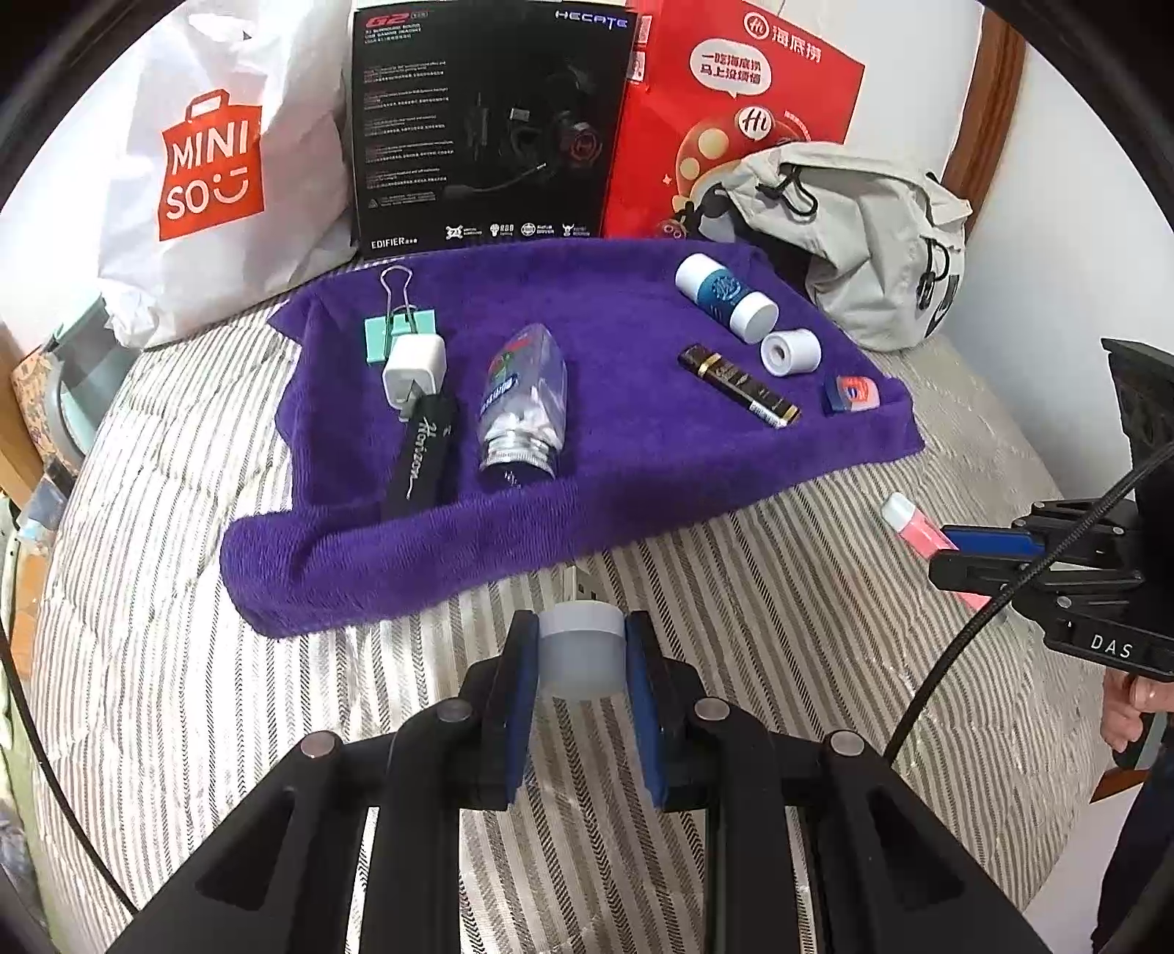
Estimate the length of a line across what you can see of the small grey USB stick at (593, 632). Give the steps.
Actual span ≈ 2.1 cm
Edges: (539, 632), (624, 632)
Apparent span = 624 − 539 = 85 px
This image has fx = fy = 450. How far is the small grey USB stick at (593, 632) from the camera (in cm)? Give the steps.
Depth = focal length × actual span / apparent span = 450 × 2.1 / 85 = 11.1 cm
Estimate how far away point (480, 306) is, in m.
0.268
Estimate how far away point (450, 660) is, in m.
0.151
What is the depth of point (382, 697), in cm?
14.0
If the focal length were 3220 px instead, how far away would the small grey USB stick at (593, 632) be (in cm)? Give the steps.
Depth = focal length × actual span / apparent span = 3220 × 2.1 / 85 = 79.6 cm
